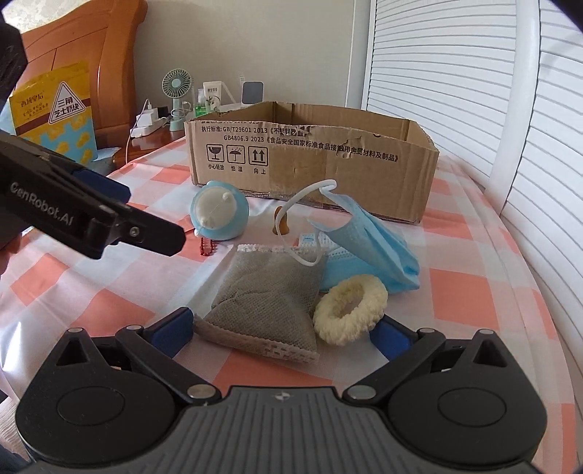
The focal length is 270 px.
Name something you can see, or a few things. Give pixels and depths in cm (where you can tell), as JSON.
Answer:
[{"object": "blue face mask", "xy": [364, 241], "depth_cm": 14.4}, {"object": "grey mesh pouch", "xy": [266, 292]}, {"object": "yellow bag", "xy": [51, 113]}, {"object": "cream scrunchie", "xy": [350, 310], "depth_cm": 14.4}]

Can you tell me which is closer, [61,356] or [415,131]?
[61,356]

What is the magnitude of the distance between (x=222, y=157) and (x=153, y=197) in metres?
0.096

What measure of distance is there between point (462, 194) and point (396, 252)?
0.259 meters

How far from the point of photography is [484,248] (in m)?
0.213

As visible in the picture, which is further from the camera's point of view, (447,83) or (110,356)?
(447,83)

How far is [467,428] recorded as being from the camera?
0.038 metres

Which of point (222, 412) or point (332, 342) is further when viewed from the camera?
point (332, 342)

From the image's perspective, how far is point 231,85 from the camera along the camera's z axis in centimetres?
88.5

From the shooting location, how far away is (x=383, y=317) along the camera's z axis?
0.127m

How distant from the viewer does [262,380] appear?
0.124 m

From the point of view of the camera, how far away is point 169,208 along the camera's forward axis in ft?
0.864

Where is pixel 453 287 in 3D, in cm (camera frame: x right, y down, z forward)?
(12.9, 2.8, 17.5)

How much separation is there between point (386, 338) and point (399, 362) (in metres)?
0.045

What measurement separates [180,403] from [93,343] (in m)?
0.039

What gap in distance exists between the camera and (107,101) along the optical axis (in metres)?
0.671

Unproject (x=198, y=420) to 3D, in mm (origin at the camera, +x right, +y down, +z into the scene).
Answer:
(-17, 35, 46)

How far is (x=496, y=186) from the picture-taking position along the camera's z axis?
1.049 ft
